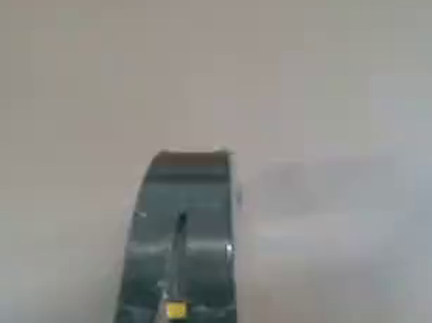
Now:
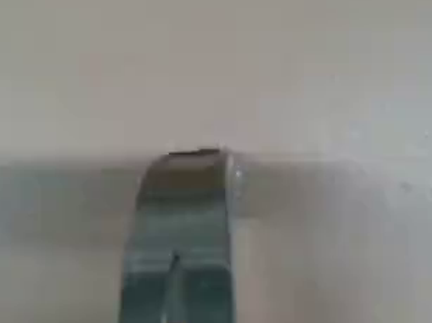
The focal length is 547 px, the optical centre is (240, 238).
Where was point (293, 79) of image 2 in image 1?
[68, 224]
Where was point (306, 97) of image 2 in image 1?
[81, 235]
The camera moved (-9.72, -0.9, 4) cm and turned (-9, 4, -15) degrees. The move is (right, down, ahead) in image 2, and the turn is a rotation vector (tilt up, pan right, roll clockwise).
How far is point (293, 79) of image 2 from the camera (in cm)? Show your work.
In image 1: (68, 224)
Lens distortion: small
Without the rotation = (68, 224) rotated by (9, -4, 15) degrees = (42, 85)
Shift in x = 42 − 293 = -251 px
Pixels from centre = 42 − 240 = -198 px
Depth = (focal length × move right − pixels from centre × move ahead) ÷ shift = (547 × (-9.72) − (-198) × 4) ÷ (-251) = (-5316.84 − (-792)) ÷ (-251) = -4524.84 ÷ (-251) = 18.0 cm
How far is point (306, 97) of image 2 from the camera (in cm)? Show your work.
In image 1: (81, 235)
Lens distortion: small
Without the rotation = (81, 235) rotated by (9, -4, 15) degrees = (53, 100)
Shift in x = 53 − 306 = -253 px
Pixels from centre = 53 − 240 = -187 px
Depth = (focal length × move right − pixels from centre × move ahead) ÷ shift = (547 × (-9.72) − (-187) × 4) ÷ (-253) = (-5316.84 − (-748)) ÷ (-253) = -4568.84 ÷ (-253) = 18.1 cm
